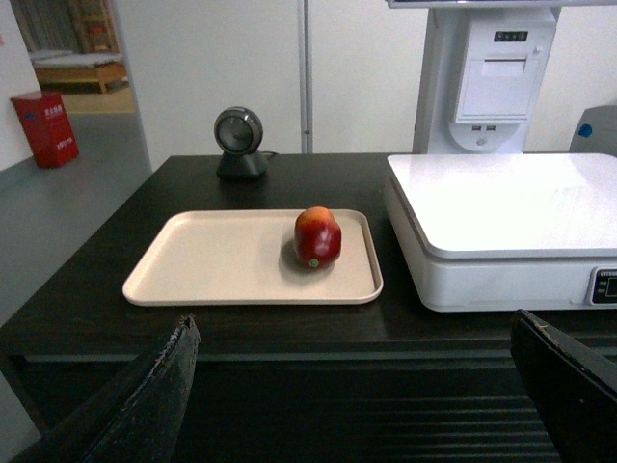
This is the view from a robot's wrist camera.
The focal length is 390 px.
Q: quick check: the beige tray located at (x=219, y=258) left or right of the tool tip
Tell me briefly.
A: Left, that's it.
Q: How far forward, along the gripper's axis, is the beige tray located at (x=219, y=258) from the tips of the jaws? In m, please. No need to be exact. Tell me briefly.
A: 0.36 m forward.
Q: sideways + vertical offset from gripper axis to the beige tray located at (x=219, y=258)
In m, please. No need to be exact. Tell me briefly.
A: The gripper should go 0.14 m left and 0.21 m down.
